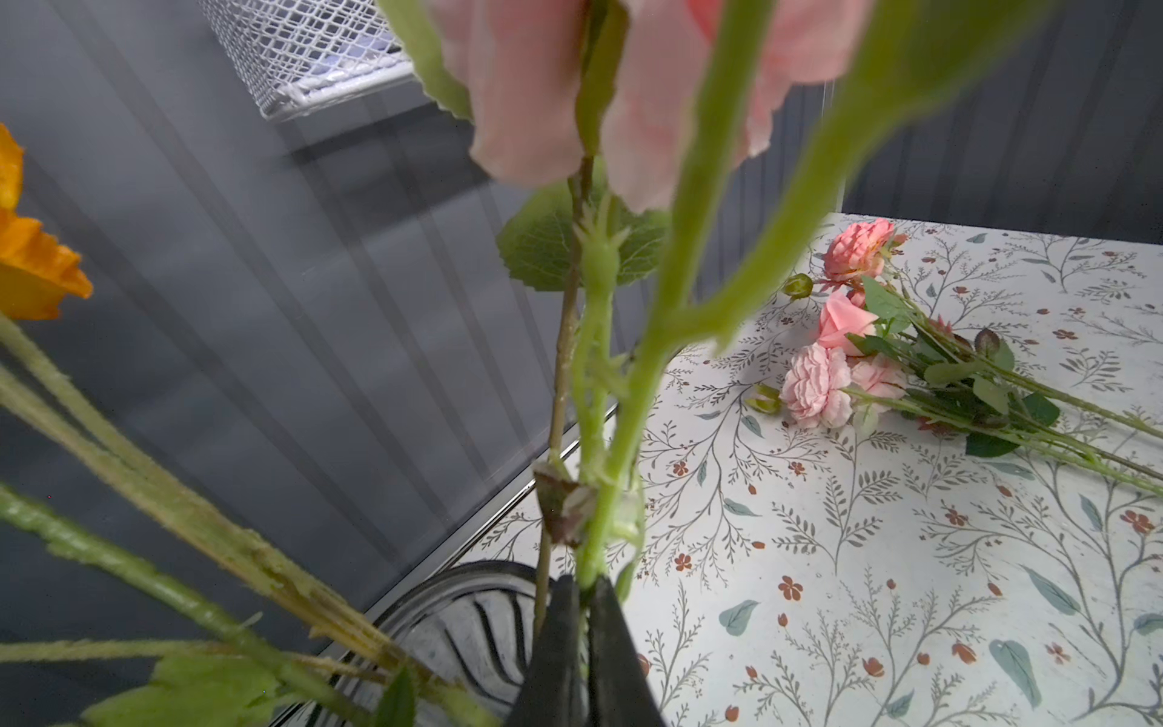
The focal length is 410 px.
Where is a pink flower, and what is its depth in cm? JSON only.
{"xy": [813, 397], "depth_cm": 36.3}
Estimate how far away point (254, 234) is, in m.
0.257
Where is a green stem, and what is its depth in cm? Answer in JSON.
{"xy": [103, 554], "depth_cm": 10.3}
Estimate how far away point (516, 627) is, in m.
0.148
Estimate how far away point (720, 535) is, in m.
0.354
